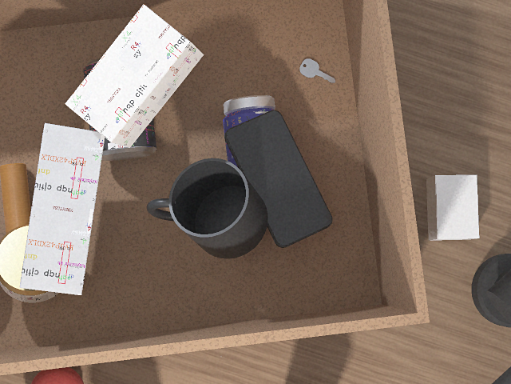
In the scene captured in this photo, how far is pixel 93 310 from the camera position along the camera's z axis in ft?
3.635

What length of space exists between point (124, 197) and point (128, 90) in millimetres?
227

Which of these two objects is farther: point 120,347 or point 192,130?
point 192,130

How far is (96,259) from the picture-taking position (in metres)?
1.113

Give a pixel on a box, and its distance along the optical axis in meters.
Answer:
[453,207], 1.080 meters

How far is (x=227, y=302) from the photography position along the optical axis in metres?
1.112

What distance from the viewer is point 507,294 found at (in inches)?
39.53

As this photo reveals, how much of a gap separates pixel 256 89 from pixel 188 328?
296 millimetres

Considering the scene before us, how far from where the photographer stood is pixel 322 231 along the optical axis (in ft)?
3.681

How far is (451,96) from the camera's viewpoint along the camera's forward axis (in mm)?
1142

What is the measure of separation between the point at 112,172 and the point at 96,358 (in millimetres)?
295

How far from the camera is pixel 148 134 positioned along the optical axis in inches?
42.04

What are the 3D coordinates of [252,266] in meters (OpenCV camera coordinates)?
(-0.003, 0.089, 1.117)

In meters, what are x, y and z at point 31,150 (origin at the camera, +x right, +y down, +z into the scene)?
(-0.268, -0.049, 1.121)

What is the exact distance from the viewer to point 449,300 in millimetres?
1122

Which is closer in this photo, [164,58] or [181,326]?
[164,58]

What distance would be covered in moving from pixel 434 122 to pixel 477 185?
91 millimetres

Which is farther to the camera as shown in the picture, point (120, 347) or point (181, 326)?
point (181, 326)
